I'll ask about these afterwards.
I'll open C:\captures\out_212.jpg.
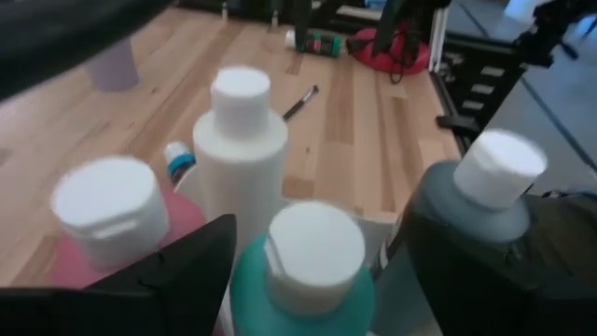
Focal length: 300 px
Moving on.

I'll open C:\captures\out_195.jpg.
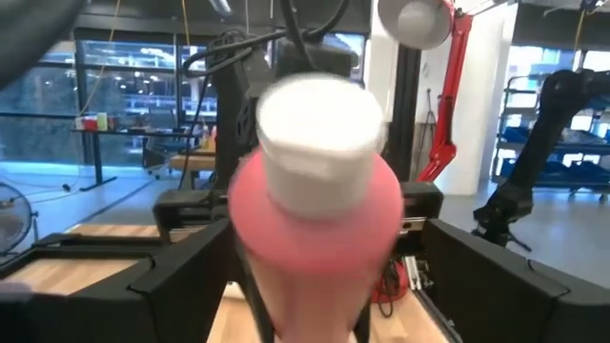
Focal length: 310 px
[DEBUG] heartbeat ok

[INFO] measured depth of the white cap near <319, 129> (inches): 2.5
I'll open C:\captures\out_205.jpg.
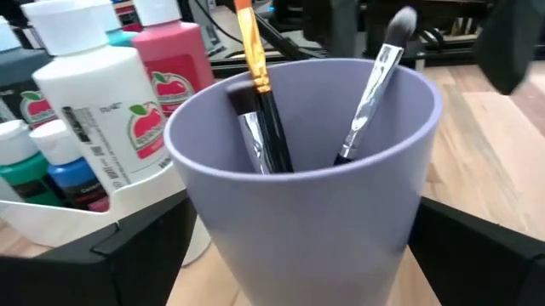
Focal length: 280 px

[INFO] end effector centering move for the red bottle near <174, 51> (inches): left 3.0, up 2.2
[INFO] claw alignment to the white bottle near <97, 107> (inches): left 3.8, up 1.2
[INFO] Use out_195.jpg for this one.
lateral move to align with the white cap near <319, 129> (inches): left 0.3
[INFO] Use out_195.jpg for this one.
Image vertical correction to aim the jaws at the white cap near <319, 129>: up
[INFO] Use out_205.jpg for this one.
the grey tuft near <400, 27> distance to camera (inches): 3.5
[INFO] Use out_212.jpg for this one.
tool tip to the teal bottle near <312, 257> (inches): 1.3
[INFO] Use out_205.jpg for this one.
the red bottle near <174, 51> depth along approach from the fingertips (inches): 4.0
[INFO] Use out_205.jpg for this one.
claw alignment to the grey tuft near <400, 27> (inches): right 1.2, up 2.5
